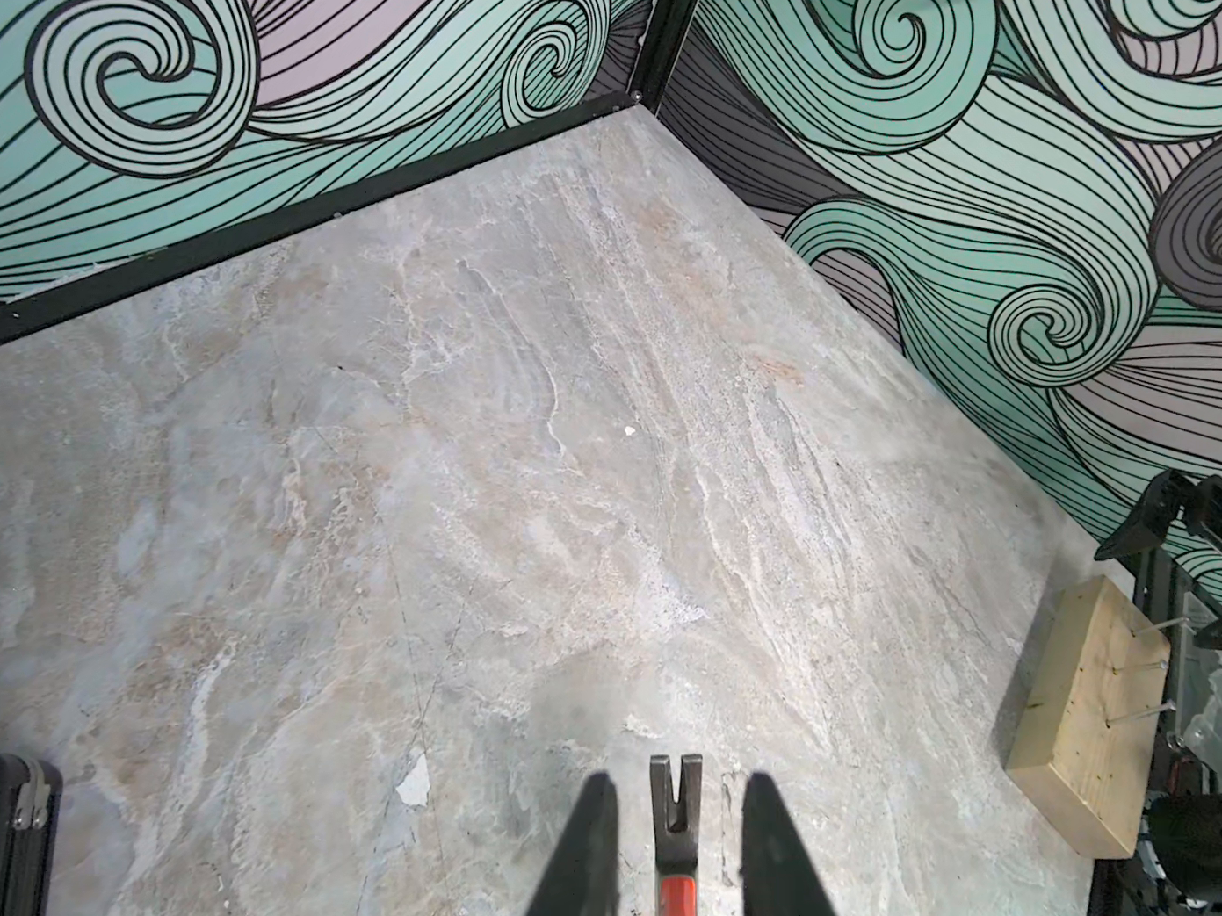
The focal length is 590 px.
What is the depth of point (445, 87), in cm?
49.4
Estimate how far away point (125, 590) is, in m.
0.29
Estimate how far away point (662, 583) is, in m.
0.40
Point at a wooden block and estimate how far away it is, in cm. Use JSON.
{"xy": [1074, 761], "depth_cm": 42.3}
